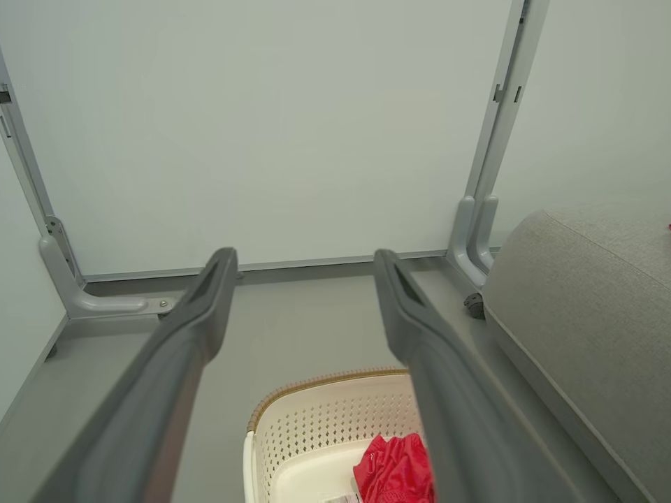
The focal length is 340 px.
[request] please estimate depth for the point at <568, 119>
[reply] 84.5 centimetres
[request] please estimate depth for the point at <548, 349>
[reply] 57.2 centimetres
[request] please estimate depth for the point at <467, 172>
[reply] 85.5 centimetres
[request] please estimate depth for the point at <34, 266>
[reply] 53.1 centimetres
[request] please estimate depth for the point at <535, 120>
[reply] 82.6 centimetres
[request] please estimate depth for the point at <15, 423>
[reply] 51.8 centimetres
